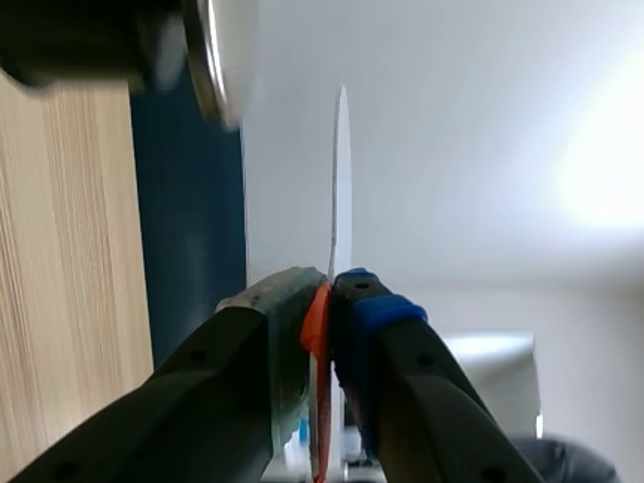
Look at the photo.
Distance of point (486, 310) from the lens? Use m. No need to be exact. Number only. 2.7
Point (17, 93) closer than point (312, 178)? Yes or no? Yes
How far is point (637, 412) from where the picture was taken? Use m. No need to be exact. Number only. 2.5
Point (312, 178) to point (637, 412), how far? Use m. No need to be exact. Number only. 1.9
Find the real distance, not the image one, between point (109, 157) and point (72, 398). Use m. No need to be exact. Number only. 0.2
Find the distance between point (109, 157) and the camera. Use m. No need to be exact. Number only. 0.5
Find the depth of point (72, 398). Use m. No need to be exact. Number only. 0.4
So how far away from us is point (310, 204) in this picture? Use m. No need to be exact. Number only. 2.0
